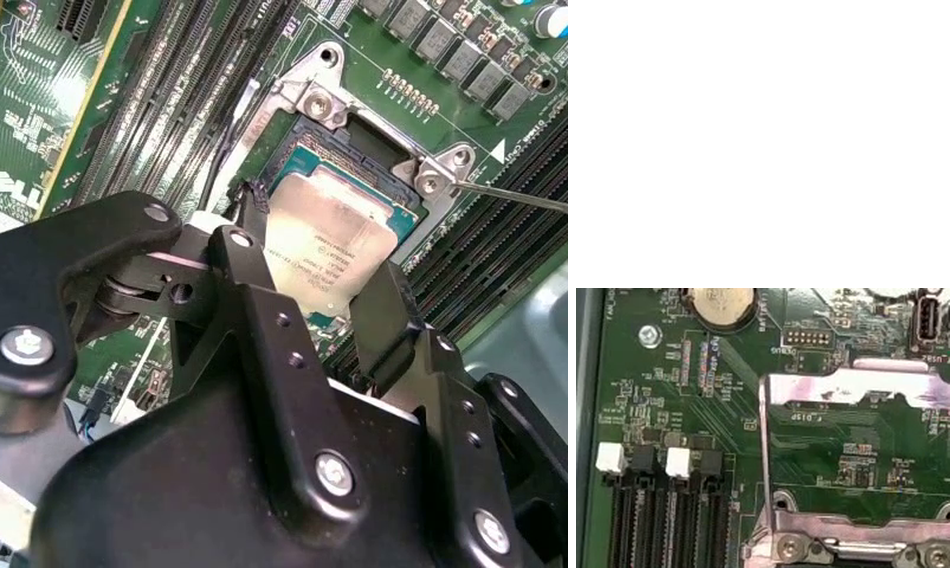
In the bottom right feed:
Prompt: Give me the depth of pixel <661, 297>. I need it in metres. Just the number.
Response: 0.190

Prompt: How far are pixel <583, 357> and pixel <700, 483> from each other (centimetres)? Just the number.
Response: 5.5

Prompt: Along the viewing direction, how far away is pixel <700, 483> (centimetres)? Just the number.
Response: 17.8

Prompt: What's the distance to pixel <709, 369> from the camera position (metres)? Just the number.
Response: 0.187

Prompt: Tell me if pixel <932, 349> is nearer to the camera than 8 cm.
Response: no

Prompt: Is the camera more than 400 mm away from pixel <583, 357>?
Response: no

